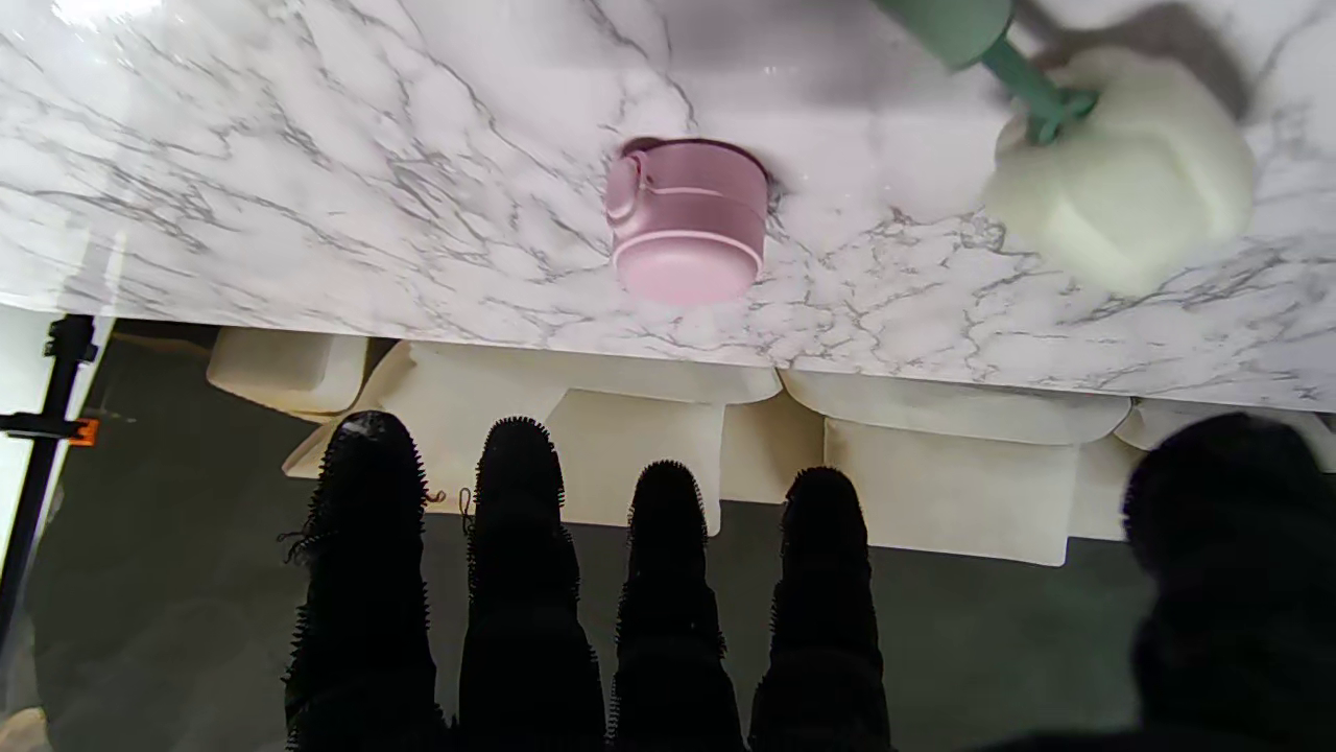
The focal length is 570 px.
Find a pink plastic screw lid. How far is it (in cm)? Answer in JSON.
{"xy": [684, 202], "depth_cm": 21.3}
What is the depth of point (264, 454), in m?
0.544
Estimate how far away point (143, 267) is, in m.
0.393
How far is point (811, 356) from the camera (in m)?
0.498
